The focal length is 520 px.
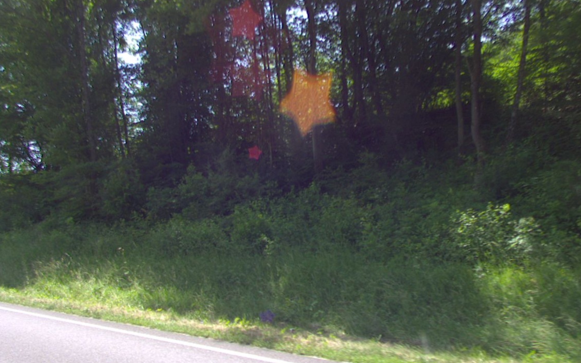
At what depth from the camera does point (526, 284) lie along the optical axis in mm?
9250

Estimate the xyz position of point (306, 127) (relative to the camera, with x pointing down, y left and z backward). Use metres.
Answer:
(-2.20, -0.65, -22.30)

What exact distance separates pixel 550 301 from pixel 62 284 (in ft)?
39.2

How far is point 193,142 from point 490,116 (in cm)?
1742

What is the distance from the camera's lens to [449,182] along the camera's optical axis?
1941 cm

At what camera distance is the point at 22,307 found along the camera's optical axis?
10475mm

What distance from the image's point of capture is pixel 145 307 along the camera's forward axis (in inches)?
441

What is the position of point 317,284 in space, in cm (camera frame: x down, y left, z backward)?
(226, -60, -1158)

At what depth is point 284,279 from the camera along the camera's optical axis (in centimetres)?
1208

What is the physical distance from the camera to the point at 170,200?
23046 millimetres

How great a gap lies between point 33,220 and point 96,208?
990 cm

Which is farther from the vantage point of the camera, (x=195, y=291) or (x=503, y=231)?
(x=195, y=291)

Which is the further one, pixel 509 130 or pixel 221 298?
pixel 509 130

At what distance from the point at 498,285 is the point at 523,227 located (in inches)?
68.7

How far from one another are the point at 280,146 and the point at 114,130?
1529 centimetres

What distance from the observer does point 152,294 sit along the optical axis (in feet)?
38.9

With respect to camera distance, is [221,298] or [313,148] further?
[313,148]

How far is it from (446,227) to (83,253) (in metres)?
14.2

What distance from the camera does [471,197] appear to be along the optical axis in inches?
618

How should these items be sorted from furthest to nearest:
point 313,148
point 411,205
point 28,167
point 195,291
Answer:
1. point 28,167
2. point 313,148
3. point 411,205
4. point 195,291

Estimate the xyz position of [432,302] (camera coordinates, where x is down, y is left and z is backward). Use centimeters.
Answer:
(221, -265, -970)

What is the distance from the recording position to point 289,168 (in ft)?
89.2

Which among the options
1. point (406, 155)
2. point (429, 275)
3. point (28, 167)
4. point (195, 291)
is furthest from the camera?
point (28, 167)
